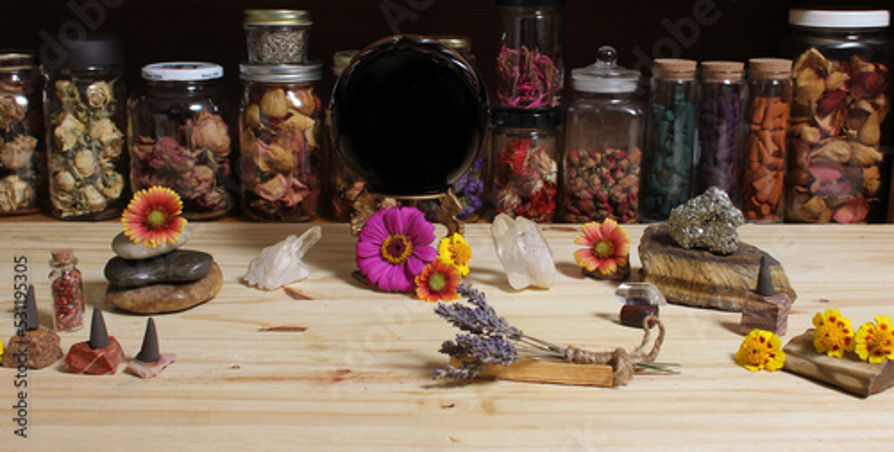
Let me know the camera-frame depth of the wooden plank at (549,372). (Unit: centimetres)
92.9 centimetres.

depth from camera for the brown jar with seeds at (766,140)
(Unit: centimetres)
123.8 centimetres.

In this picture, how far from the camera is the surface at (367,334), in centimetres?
99.8 centimetres.

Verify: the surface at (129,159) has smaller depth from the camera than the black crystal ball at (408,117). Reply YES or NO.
NO.

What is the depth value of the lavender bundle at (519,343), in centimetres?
97.7 centimetres.

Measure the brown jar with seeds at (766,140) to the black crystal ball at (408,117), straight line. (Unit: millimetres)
348 millimetres.

